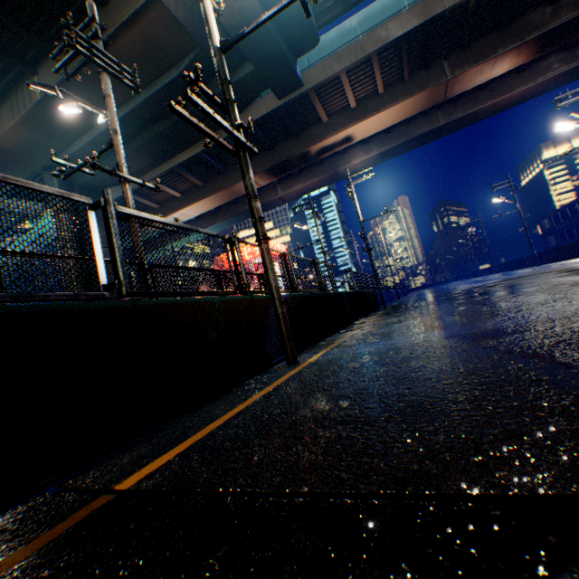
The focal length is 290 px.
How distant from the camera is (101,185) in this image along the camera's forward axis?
1986cm

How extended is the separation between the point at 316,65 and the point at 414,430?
2134 cm

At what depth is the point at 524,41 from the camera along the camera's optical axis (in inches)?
636

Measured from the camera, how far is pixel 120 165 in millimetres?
6938

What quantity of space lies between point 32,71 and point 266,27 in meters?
11.4

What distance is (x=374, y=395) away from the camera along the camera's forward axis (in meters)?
2.30

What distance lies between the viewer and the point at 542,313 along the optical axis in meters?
3.98

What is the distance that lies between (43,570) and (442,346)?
3.69 meters

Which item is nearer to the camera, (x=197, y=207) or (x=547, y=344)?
(x=547, y=344)

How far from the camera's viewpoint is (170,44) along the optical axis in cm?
1280

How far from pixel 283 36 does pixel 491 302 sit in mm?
14343

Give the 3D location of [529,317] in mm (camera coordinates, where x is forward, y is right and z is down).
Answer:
(3945, 3273, 376)

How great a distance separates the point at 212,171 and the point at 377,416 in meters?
25.4

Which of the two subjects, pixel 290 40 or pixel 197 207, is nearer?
pixel 290 40

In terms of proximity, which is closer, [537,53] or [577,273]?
[577,273]

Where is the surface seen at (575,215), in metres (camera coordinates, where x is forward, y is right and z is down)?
(39.56, 39.13, -10.08)

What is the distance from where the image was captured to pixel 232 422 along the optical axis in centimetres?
250

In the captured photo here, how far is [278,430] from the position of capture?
207 cm

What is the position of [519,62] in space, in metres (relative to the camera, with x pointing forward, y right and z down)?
(17.67, 14.05, -13.83)

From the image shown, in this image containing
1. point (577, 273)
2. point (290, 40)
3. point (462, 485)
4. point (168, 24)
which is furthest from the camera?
point (290, 40)

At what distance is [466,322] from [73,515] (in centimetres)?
528

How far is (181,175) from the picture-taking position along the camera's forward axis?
2372cm

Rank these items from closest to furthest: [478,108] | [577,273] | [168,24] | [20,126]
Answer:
[577,273] → [168,24] → [20,126] → [478,108]
